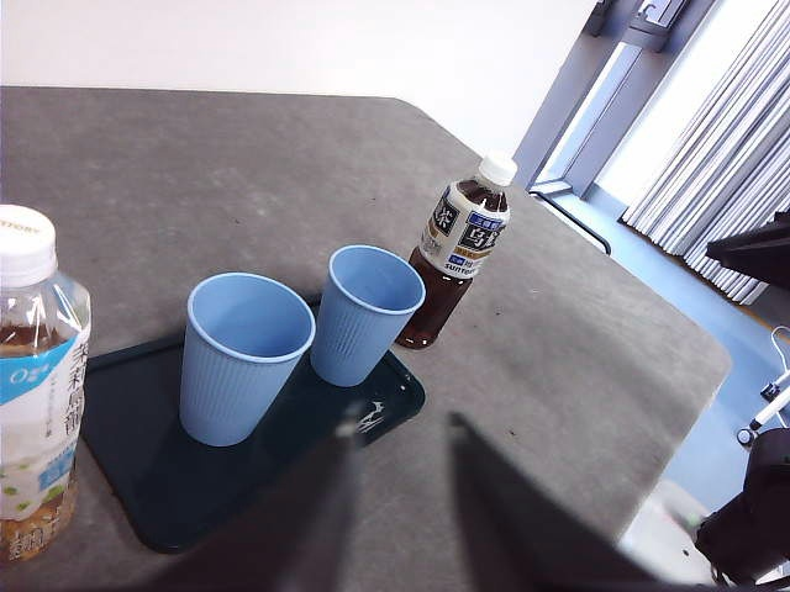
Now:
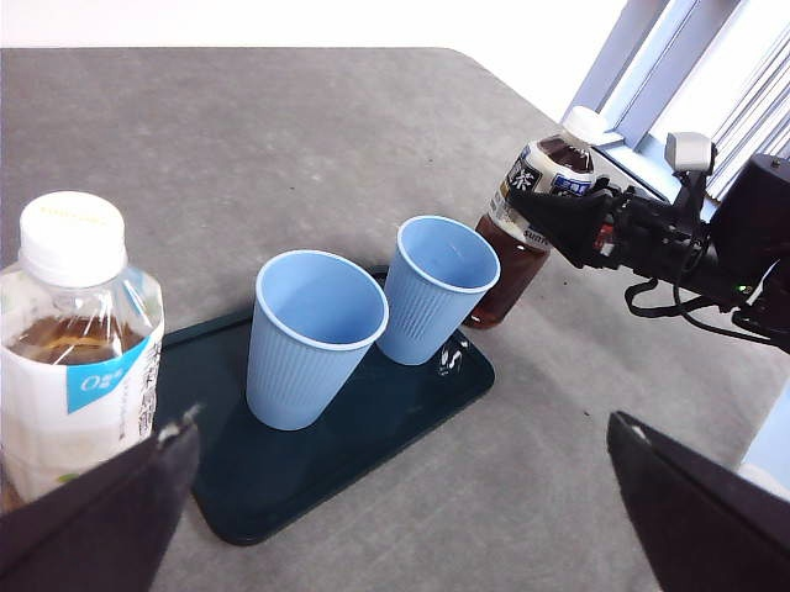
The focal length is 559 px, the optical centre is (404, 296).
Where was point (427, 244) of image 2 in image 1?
[358, 271]
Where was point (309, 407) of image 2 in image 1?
[239, 421]
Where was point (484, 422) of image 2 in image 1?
[413, 440]
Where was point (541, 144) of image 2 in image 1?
[460, 185]
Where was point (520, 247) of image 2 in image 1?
[444, 277]
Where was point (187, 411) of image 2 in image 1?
[120, 430]
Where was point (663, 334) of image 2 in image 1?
[588, 361]
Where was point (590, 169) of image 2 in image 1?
[504, 208]
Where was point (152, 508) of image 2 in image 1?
on the gripper
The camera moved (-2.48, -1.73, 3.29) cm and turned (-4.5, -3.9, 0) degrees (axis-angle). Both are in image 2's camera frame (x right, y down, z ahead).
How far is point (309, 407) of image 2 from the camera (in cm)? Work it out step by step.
Match in image 1: (239, 421)
Lens distortion: small
Without the rotation = (239, 421) rotated by (4.5, 3.9, 0) degrees = (282, 374)
Shift in y = 374 - 407 = -33 px
Pixels from centre = 374 - 296 = 78 px
Depth = (focal length × move down - pixels from centre × move ahead) / shift = (559 × (-1.73) - 78 × 3.29) / (-33) = (-967.07 - 256.62) / (-33) = -1223.69 / (-33) = 37.1 cm
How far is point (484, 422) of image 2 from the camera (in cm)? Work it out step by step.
Match in image 1: (413, 440)
Lens distortion: small
Without the rotation = (413, 440) rotated by (4.5, 3.9, 0) degrees = (451, 394)
Shift in x = 451 - 484 = -33 px
Pixels from centre = 451 - 404 = 47 px
Depth = (focal length × move right - pixels from centre × move ahead) / shift = (559 × (-2.48) - 47 × 3.29) / (-33) = (-1386.32 - 154.63) / (-33) = -1540.95 / (-33) = 46.7 cm
